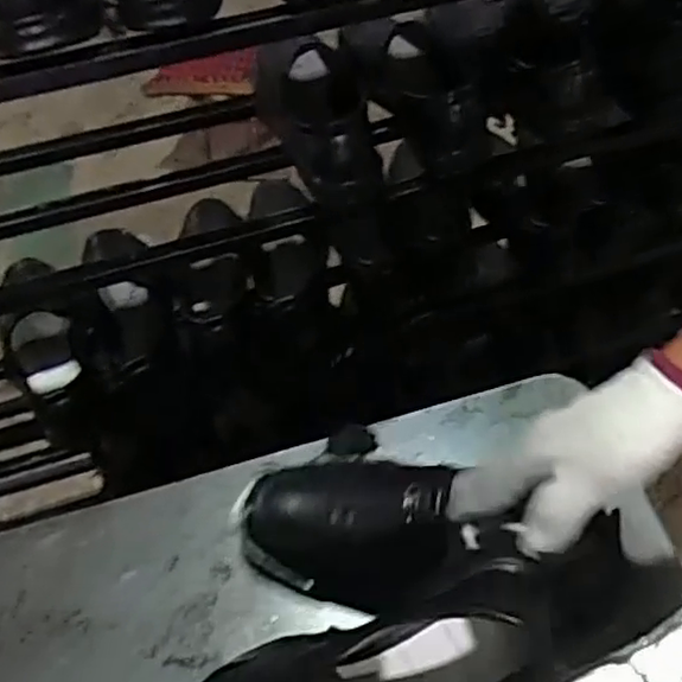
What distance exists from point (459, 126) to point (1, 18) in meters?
0.409

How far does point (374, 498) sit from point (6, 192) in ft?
1.833

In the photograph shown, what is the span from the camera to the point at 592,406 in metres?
0.438

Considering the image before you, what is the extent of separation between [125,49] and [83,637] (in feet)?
1.447

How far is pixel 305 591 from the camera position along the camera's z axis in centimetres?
57.7

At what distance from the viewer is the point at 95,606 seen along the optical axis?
0.603 metres

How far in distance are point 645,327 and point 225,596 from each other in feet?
2.471

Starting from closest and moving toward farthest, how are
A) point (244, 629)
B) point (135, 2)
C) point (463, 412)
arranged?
1. point (135, 2)
2. point (244, 629)
3. point (463, 412)

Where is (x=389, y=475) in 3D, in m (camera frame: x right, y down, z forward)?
(0.041, 0.103, 0.590)

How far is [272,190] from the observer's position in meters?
1.005

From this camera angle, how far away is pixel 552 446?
1.421 ft

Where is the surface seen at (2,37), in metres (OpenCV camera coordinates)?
(-0.235, -0.215, 0.521)

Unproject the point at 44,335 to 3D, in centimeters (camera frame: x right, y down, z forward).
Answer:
(-36.2, -1.2, 94.9)

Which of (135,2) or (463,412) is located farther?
(463,412)

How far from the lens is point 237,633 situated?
0.582 metres

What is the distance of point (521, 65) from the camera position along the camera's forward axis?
715 mm

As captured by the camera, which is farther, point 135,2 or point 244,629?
point 244,629

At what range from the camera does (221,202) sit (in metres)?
1.020

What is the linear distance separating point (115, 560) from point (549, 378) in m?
0.398

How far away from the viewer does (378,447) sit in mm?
652

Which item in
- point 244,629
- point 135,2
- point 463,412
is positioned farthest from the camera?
point 463,412

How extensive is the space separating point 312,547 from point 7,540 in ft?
0.861

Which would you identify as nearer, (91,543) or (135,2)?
(135,2)
